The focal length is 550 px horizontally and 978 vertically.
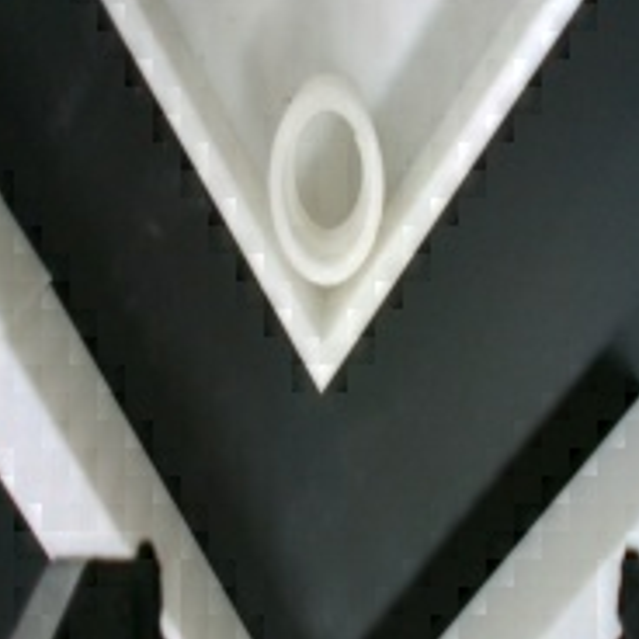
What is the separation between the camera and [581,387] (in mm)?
195

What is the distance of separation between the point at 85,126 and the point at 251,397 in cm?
7.4

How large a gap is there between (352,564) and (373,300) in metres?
0.073

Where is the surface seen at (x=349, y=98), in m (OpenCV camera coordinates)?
(0.009, -0.036, 0.158)

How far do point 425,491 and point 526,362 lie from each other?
0.149ft

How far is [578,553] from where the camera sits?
0.183 m

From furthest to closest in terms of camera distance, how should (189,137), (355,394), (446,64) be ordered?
(355,394), (446,64), (189,137)

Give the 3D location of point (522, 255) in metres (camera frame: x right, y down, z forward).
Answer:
(0.071, -0.013, 0.187)

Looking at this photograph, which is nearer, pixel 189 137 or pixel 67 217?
pixel 189 137

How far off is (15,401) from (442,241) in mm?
138

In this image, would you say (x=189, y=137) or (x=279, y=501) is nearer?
(x=189, y=137)

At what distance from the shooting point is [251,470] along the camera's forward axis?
0.668ft

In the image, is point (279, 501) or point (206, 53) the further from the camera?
point (279, 501)

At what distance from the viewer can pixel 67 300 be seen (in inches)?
7.60

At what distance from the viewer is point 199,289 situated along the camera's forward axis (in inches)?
7.55

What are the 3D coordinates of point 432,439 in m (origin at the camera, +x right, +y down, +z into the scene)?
(0.042, 0.025, 0.200)

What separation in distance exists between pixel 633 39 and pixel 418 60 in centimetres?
7.1

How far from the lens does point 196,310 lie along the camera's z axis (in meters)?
0.193

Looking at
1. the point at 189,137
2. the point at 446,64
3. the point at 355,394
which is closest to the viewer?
the point at 189,137

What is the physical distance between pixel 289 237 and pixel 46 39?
8.6 centimetres

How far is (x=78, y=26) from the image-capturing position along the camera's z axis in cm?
17.7

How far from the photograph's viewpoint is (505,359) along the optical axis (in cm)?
19.4

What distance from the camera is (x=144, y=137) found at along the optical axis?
183 millimetres
